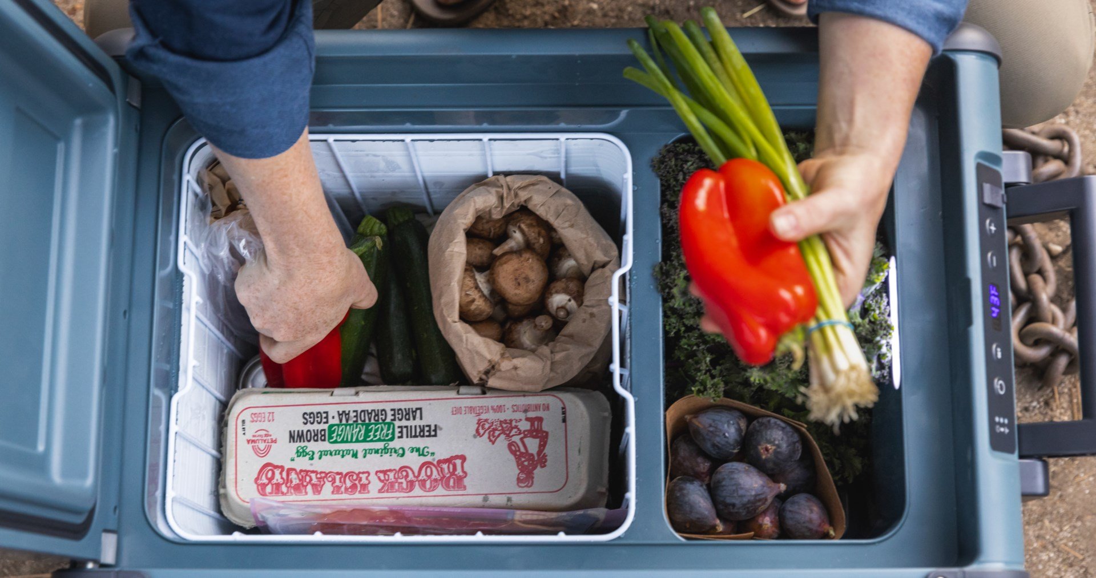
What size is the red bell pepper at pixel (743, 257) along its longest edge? Approx. 11.7 cm
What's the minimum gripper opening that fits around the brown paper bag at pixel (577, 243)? Approx. 14.8 cm
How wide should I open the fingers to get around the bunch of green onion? Approx. 5.1 cm
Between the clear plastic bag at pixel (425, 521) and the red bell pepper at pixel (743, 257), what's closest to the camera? The red bell pepper
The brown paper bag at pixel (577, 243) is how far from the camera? Approx. 85.3 cm
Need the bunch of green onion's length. Approx. 27.6 cm
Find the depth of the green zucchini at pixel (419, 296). Approx. 90.9 cm
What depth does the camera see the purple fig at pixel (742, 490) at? Approx. 76.8 cm
